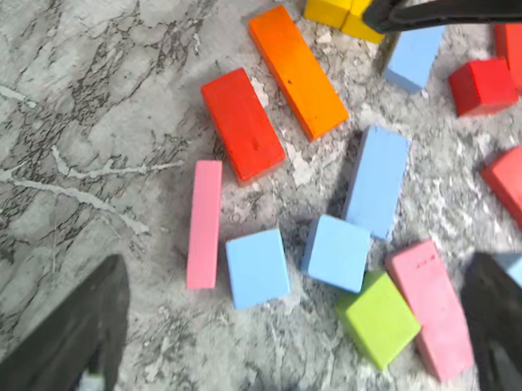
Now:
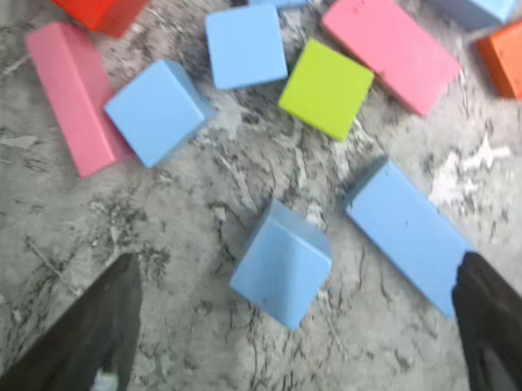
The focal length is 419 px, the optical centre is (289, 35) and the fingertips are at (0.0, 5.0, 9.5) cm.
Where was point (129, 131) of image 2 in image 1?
[234, 272]
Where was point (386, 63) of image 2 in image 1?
[427, 322]
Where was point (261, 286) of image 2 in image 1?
out of view
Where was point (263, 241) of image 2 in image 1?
out of view
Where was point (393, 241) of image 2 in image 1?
out of view
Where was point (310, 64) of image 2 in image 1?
[378, 293]
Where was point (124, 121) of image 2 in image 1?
[234, 263]
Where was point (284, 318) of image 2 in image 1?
out of view
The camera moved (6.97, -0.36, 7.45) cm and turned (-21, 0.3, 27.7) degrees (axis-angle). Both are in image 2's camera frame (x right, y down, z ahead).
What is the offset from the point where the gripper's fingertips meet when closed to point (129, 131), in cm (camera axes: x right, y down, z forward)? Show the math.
In image 1: (234, 272)
Lens distortion: small
With the camera's turn undone = (234, 272) rotated by (21, -0.3, -27.7) degrees = (307, 102)
Parallax in x = 307 − 129 = 178 px
Pixels from centre = 307 − 289 = 18 px
Depth = (focal length × move right − pixels from centre × move ahead) ÷ parallax = (419 × 6.97 − 18 × 7.45) ÷ 178 = (2920.43 − 134.1) ÷ 178 = 2786.33 ÷ 178 = 15.7 cm
Right of the camera ≈ -6.0 cm
Down from the camera ≈ 3.4 cm
Offset = (right, down, depth) − fingertips = (-6.0, 3.4, 15.7) − (0.0, 5.0, 9.5) = (-6.0, -1.6, 6.2) cm
Between the fingers? no
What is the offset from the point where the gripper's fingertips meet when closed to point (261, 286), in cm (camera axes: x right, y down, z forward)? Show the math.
In image 1: out of view, so can't triangulate
Depth ≈ 15.8 cm
Right of the camera ≈ -1.1 cm
Down from the camera ≈ 8.9 cm
Offset = (right, down, depth) − fingertips = (-1.1, 8.9, 15.8) − (0.0, 5.0, 9.5) = (-1.1, 3.9, 6.3) cm
Between the fingers? no
